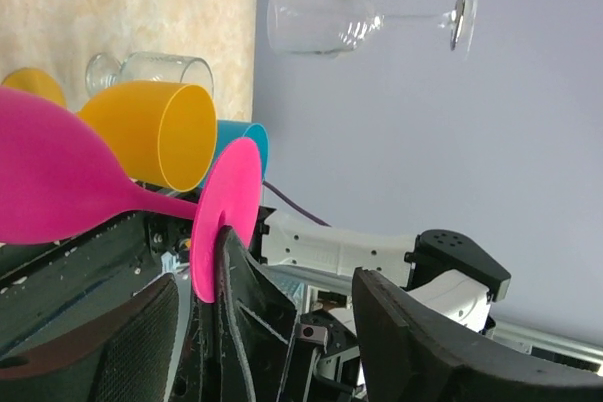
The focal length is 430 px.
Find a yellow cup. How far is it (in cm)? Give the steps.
Location: (29, 80)
Edges: (11, 74), (62, 91)
Apparent size = sqrt((62 - 11)^2 + (91 - 74)^2) = 54 px
Physical size ≈ 4.8 cm
Distance = focal length * physical size / apparent size = 430 * 4.8 / 54 = 38.2 cm
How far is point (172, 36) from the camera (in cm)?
55.2
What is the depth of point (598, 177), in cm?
70.6
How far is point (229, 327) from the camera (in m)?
0.197
